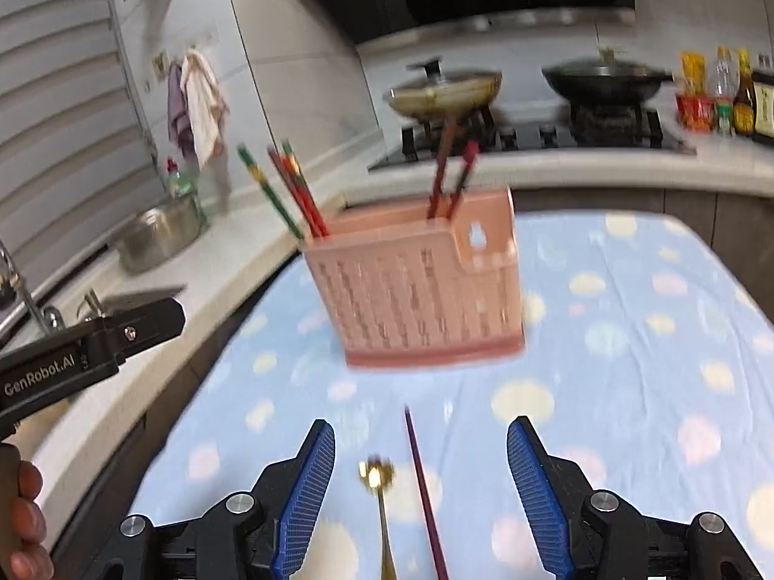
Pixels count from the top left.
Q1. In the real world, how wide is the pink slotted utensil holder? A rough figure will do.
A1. around 7 inches

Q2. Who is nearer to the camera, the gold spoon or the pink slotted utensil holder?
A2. the gold spoon

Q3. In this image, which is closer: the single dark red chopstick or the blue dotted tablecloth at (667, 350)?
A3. the single dark red chopstick

